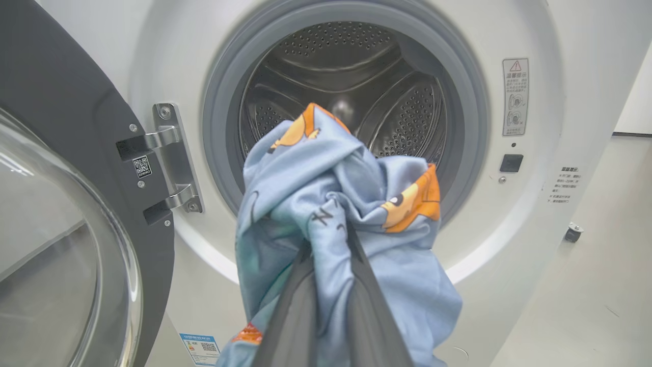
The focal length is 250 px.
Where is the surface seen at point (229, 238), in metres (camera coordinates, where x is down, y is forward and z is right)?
(0.065, 0.368, -0.142)

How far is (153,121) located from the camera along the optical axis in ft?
0.959

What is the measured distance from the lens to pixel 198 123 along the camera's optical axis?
295 mm

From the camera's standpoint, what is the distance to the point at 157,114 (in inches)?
11.36

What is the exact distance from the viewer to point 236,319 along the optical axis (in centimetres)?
42.4

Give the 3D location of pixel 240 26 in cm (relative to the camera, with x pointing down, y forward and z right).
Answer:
(-16.9, 24.7, -8.6)

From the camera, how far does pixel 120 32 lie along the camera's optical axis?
241 mm

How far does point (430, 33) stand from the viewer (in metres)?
0.226

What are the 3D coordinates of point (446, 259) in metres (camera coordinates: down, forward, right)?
(0.095, 0.369, 0.178)

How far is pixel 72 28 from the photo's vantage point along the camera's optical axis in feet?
0.784

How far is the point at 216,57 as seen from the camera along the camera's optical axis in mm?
262

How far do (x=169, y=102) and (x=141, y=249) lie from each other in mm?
168

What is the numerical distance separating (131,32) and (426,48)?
296 mm

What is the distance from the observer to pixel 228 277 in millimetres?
382
